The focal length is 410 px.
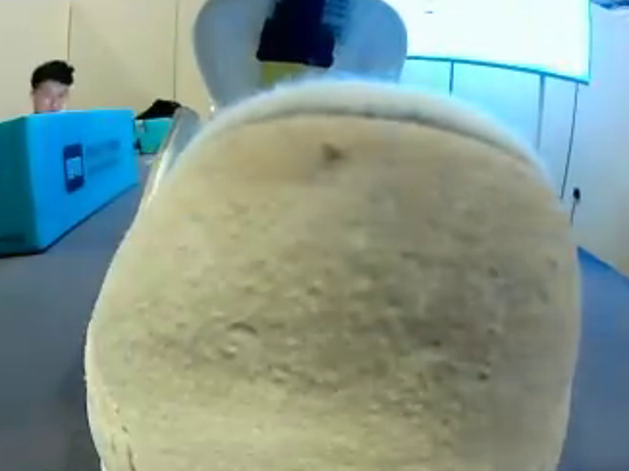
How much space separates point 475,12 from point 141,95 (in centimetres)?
193.5

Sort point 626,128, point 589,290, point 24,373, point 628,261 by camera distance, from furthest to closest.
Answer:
1. point 628,261
2. point 626,128
3. point 589,290
4. point 24,373

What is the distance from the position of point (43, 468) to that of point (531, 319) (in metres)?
0.170

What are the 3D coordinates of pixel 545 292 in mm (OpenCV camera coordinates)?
(31, 6, 48)

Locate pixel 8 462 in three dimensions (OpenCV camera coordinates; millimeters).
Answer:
(-126, 85, 112)

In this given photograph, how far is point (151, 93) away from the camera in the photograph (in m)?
2.319

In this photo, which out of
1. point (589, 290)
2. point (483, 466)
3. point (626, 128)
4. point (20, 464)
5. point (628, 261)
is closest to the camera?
point (483, 466)

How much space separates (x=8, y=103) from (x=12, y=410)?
2.762 metres

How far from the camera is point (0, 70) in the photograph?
1.865 metres

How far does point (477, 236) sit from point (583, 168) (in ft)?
8.797

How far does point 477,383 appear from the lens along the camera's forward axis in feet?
0.148

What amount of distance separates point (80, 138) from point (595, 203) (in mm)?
2686

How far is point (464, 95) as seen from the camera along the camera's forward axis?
2.035 meters

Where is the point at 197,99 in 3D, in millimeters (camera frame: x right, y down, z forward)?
(-683, -843, 2306)

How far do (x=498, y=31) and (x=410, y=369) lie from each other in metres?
1.803

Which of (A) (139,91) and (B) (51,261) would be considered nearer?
(B) (51,261)

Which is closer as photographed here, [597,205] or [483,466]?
[483,466]

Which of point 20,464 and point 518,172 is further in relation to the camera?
point 20,464

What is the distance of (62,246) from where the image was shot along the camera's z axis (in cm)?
36.7

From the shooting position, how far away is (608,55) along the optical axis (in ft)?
6.212

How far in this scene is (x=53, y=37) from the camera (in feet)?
7.016

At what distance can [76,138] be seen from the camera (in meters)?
0.426

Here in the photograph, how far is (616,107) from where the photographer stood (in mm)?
1977
